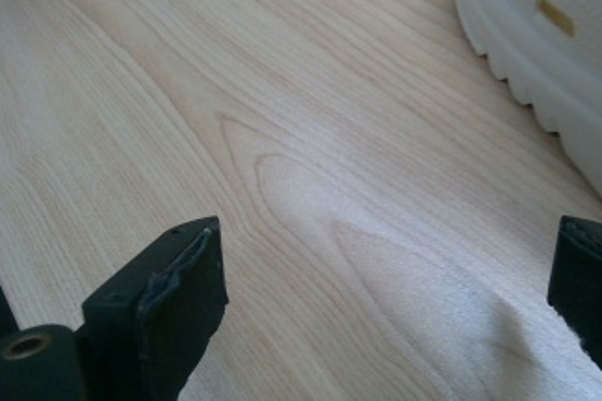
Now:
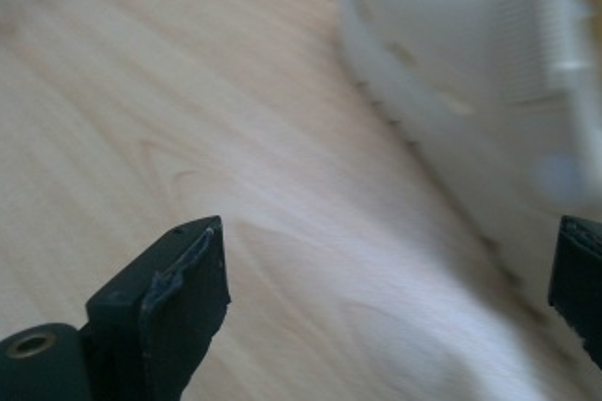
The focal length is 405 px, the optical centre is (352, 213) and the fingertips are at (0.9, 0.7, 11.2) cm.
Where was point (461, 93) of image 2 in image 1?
out of view
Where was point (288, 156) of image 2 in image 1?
[392, 142]
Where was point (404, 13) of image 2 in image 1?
out of view
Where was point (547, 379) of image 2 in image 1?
out of view
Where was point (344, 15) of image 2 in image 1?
out of view
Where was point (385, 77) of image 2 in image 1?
[522, 48]
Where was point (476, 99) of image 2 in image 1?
out of view
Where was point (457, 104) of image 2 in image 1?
out of view
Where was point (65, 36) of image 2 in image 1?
out of view
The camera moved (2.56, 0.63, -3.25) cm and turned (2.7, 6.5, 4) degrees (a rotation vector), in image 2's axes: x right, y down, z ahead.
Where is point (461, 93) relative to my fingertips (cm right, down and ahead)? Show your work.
In image 1: out of view, so can't triangulate
Depth by eye ≈ 14.5 cm
Right of the camera = (x - centre x) · depth / focal length = (461 - 352) · 14.5 / 405 = 3.9 cm
Down from the camera = (y - centre y) · depth / focal length = (93 - 213) · 14.5 / 405 = -4.3 cm
From the fingertips = (right, down, depth) - fingertips = (3.9, -4.3, 14.5) - (0.9, 0.7, 11.2) = (3.0, -5.0, 3.3) cm
Would closing now pinch that exact spot? no
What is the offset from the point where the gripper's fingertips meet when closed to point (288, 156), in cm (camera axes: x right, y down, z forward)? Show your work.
In image 1: (392, 142)
Lens distortion: small
With the camera's turn undone = (392, 142) rotated by (-2.7, -6.5, -4) degrees = (342, 161)
Disparity in x = 342 - 288 = 54 px
Pixels from centre = 342 - 352 = -10 px
Depth = (focal length · move right - pixels from centre · move ahead) / disparity = (405 · 2.56 - (-10) · (-3.25)) / 54 = (1036.8 - 32.5) / 54 = 1004.3 / 54 = 18.6 cm
Right of the camera = (x - centre x) · depth / focal length = (288 - 352) · 18.6 / 405 = -2.9 cm
Down from the camera = (y - centre y) · depth / focal length = (156 - 213) · 18.6 / 405 = -2.6 cm
From the fingertips = (right, down, depth) - fingertips = (-2.9, -2.6, 18.6) - (0.9, 0.7, 11.2) = (-3.8, -3.3, 7.4) cm
Would closing now pinch that exact spot? no
